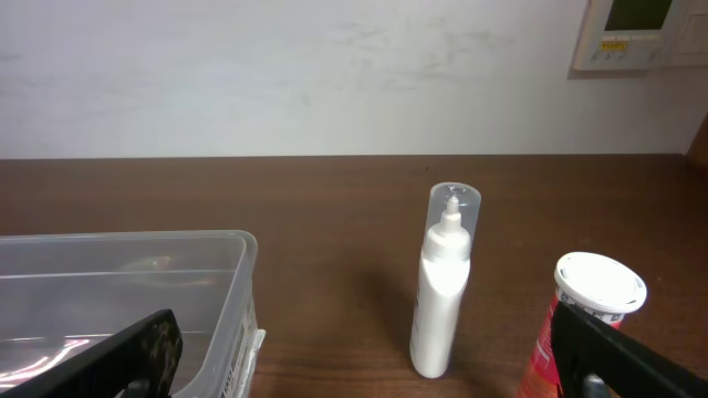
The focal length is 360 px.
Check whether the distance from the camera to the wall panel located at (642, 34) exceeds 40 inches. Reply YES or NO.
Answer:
NO
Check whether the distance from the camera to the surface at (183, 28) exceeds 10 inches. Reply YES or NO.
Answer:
YES
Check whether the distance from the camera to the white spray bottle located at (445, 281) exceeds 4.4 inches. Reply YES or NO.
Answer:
YES
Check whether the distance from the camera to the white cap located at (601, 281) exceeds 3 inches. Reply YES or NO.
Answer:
YES
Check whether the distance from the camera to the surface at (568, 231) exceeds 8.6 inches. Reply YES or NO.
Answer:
YES
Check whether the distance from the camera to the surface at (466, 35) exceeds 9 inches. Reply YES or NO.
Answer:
YES
